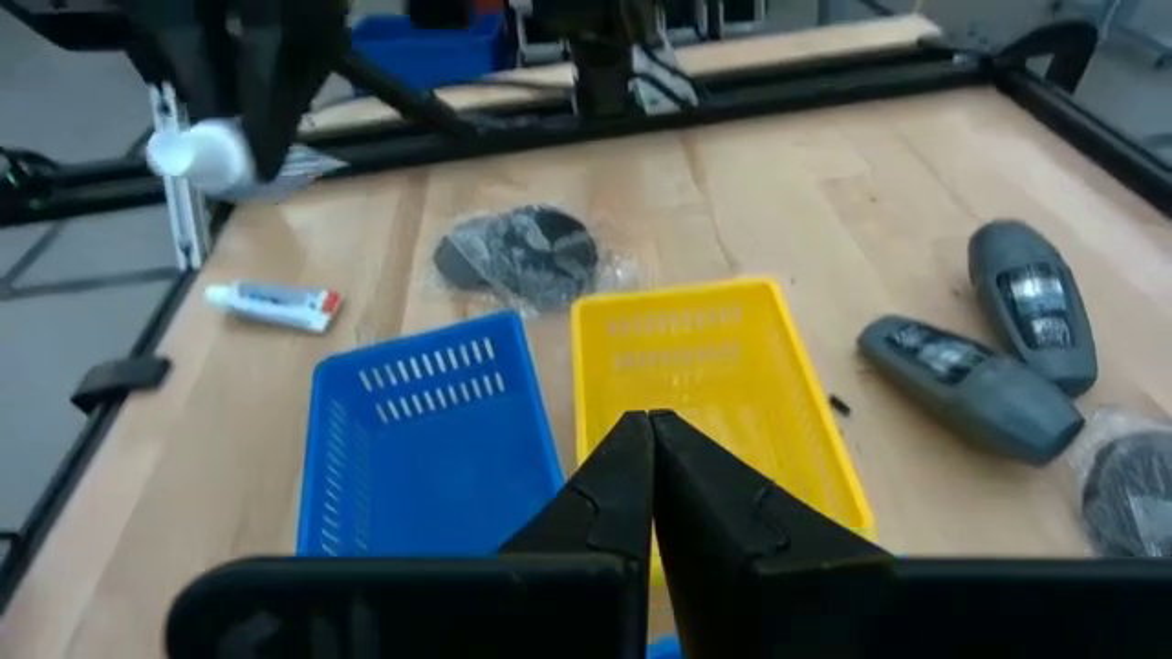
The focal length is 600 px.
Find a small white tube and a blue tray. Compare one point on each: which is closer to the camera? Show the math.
Small white tube: at (279, 304), depth ≈ 42.7 cm
Blue tray: at (433, 475), depth ≈ 32.8 cm
Comparison: 32.8 < 42.7
Answer: blue tray
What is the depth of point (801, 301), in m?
0.39
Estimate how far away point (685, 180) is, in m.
0.50
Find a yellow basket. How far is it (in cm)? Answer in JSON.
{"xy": [689, 348], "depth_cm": 34.5}
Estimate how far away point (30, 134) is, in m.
2.74
